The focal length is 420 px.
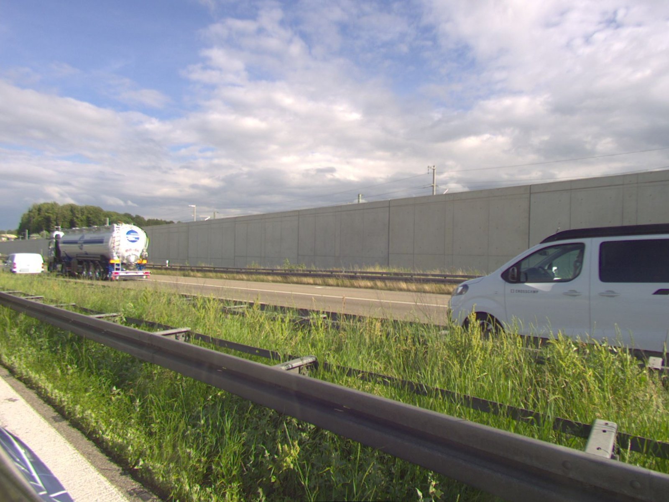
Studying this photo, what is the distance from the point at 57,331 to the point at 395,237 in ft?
81.6

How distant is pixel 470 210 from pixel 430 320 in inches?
665

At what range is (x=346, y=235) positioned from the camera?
33184 millimetres

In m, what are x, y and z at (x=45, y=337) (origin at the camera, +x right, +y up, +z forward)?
(-4.42, -1.28, 6.62)

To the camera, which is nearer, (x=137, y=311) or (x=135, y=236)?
(x=137, y=311)

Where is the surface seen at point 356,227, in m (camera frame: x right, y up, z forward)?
(1.72, 1.78, 32.43)

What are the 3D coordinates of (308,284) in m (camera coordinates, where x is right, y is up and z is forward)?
(-1.63, -2.09, 26.74)

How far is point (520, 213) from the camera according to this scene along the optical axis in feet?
77.7

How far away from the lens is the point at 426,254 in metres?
28.1

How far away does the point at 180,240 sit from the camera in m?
52.5

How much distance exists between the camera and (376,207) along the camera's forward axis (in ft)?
102

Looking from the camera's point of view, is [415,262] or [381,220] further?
[381,220]

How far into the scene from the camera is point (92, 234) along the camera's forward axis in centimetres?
3133

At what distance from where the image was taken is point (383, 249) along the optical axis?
30548mm

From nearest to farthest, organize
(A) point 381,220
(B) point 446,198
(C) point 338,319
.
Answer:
(C) point 338,319
(B) point 446,198
(A) point 381,220

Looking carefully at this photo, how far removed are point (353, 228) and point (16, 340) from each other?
26845 millimetres

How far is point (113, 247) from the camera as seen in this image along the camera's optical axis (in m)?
27.7

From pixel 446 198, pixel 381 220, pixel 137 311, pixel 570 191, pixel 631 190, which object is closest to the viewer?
pixel 137 311

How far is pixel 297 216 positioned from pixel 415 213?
12.5m

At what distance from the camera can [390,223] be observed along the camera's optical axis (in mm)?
30098

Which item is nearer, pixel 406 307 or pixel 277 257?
pixel 406 307

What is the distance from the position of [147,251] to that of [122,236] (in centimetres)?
172

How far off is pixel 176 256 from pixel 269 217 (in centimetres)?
1886
